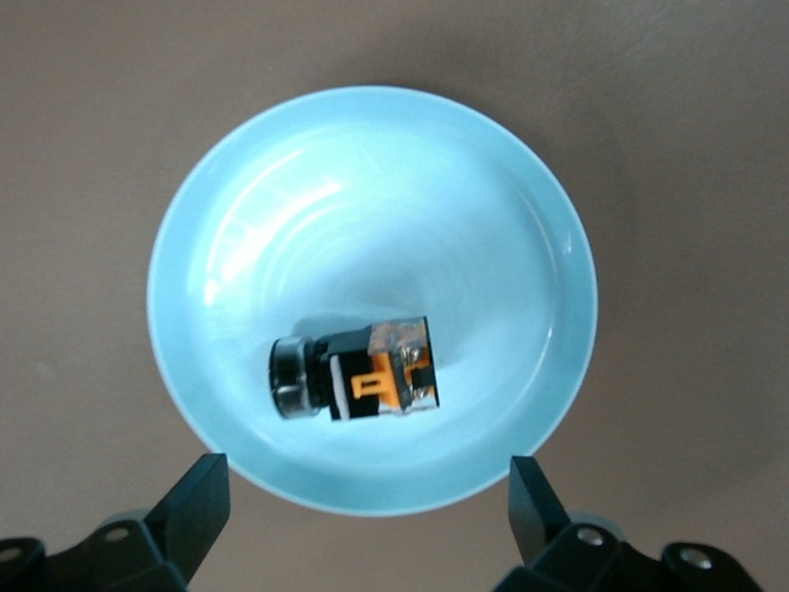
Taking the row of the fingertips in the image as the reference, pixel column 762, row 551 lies below it.
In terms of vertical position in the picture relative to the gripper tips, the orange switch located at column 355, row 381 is further up.
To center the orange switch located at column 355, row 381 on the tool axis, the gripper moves 0.6 cm to the left and 3.0 cm up.
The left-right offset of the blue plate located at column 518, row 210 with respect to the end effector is 5.9 cm to the right.
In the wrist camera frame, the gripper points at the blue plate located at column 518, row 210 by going up.
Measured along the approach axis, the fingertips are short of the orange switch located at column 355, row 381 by 2.2 cm.
